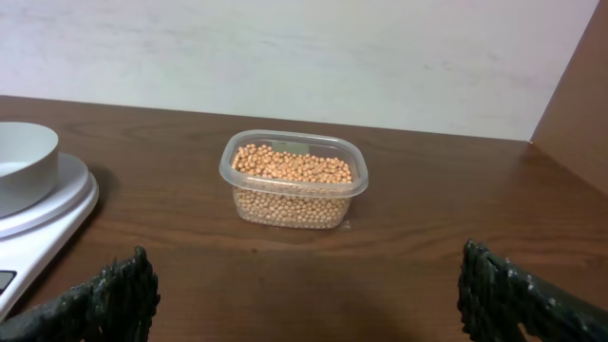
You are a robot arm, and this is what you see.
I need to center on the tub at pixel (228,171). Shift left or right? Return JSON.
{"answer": "left"}
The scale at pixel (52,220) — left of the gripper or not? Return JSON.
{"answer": true}
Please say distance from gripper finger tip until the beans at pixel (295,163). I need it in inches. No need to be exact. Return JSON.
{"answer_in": 11}
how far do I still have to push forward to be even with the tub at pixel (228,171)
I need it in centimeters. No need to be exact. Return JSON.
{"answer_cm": 21}
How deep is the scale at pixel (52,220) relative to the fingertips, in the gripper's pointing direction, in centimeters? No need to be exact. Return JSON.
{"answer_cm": 17}
